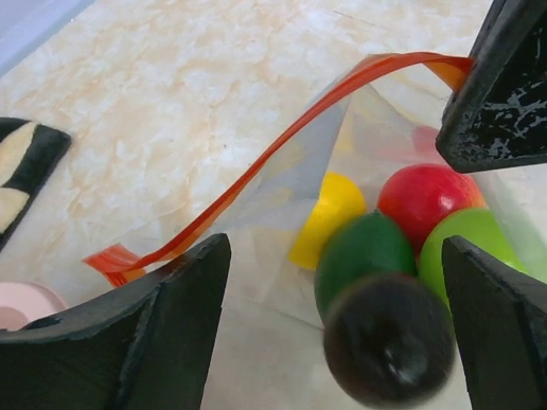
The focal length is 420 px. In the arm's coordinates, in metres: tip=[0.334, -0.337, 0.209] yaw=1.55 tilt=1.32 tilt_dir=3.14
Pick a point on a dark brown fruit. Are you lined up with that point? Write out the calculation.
Dark brown fruit: at (388, 331)
Where the gripper would land, going straight down: (354, 323)
Offset right in the image ≈ 0.019 m
Offset up in the image ≈ -0.024 m
Image right, in the arm's axes = (cos(yaw), sin(yaw)) = (cos(1.55), sin(1.55)) = (0.021, 1.000)
Image up, in the arm's axes = (-sin(yaw), cos(yaw)) = (-1.000, 0.021)
Move = offset right × image right + offset up × image up = 0.019 × (0.021, 1.000) + (-0.024) × (-1.000, 0.021) = (0.024, 0.018) m
Target = tip + move = (0.334, -0.337) + (0.024, 0.018) = (0.358, -0.319) m
Length of the move = √(0.024² + 0.018²) = 0.030 m
Lined up (within 0.02 m)? 0.030 ≥ 0.02, so no
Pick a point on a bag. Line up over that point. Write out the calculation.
Bag: at (272, 393)
Where the gripper would land, going straight down: (354, 323)
Offset right in the image ≈ -0.059 m
Offset up in the image ≈ -0.049 m
Image right, in the arm's axes = (cos(yaw), sin(yaw)) = (cos(1.55), sin(1.55)) = (0.021, 1.000)
Image up, in the arm's axes = (-sin(yaw), cos(yaw)) = (-1.000, 0.021)
Move = offset right × image right + offset up × image up = -0.059 × (0.021, 1.000) + (-0.049) × (-1.000, 0.021) = (0.048, -0.060) m
Target = tip + move = (0.334, -0.337) + (0.048, -0.060) = (0.382, -0.397) m
Length of the move = √(0.048² + (-0.060)²) = 0.077 m
Lined up already (within 0.02 m)? 0.077 ≥ 0.02, so no
